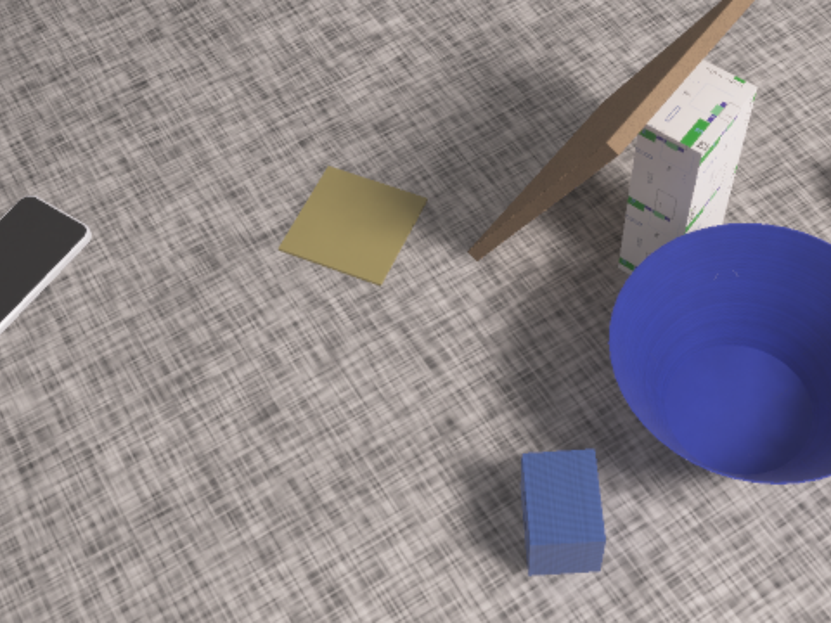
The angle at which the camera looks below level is 58°.
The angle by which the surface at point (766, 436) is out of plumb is 90°.
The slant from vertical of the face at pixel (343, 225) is 90°.
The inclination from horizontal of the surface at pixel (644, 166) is 90°.
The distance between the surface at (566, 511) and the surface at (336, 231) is 297 mm.
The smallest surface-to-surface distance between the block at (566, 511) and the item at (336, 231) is 187 mm.
